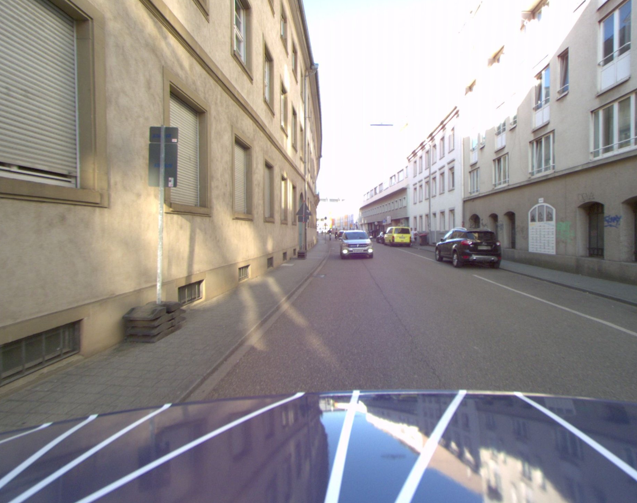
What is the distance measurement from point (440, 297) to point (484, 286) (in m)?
2.41

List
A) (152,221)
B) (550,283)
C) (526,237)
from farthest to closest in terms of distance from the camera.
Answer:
(526,237)
(550,283)
(152,221)

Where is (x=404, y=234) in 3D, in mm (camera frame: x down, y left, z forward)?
(-1594, -8061, 28048)

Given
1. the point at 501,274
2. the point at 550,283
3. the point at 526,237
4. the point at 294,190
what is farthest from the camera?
the point at 294,190

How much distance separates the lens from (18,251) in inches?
132

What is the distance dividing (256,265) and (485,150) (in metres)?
14.1

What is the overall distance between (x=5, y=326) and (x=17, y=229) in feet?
2.93

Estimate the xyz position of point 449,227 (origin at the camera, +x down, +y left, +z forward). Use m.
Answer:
(-1.81, -9.96, 22.57)

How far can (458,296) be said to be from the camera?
25.0ft

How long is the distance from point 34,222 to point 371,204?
56024 mm

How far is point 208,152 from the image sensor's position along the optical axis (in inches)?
277

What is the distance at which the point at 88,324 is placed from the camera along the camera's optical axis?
13.6 ft

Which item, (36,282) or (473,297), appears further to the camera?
(473,297)

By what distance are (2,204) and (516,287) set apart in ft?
33.7

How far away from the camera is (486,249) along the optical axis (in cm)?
1166

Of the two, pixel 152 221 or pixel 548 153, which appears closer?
pixel 152 221

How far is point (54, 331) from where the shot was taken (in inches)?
146

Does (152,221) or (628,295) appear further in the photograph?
(628,295)

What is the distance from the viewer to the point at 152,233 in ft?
17.3

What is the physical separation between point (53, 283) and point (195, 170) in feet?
12.2

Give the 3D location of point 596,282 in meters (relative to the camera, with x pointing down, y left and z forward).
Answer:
(0.96, -8.41, 8.58)

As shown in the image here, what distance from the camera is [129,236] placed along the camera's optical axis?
15.7 feet

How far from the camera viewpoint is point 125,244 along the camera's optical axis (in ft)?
15.4
